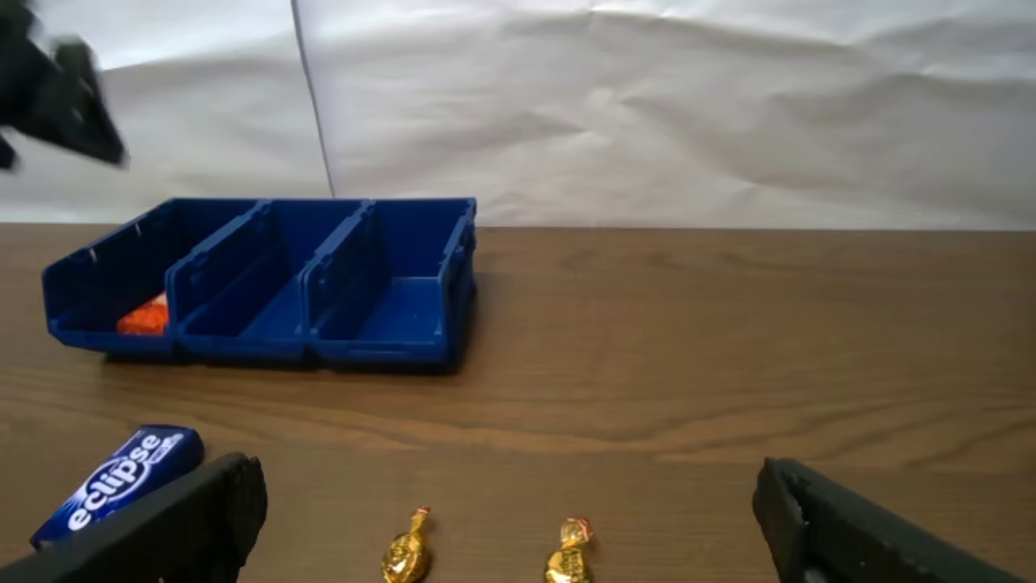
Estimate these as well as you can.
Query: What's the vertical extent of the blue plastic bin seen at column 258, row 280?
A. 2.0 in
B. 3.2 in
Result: B
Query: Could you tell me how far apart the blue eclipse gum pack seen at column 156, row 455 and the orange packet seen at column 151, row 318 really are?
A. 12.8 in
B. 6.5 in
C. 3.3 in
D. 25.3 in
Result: B
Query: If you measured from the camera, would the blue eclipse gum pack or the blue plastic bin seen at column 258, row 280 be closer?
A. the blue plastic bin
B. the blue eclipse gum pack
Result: B
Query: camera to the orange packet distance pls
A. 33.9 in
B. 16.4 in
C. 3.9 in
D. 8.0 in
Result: B
